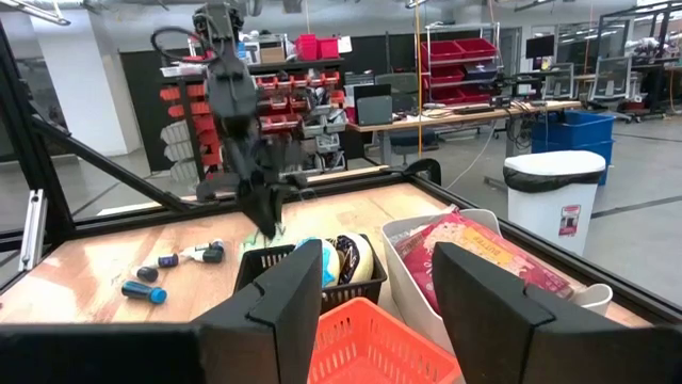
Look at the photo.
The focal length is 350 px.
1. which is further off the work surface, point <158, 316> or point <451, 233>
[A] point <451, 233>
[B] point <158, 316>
[A]
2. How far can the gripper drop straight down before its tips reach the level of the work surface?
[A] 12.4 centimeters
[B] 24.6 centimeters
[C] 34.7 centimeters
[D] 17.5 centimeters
[D]
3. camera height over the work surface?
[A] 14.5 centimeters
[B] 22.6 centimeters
[B]
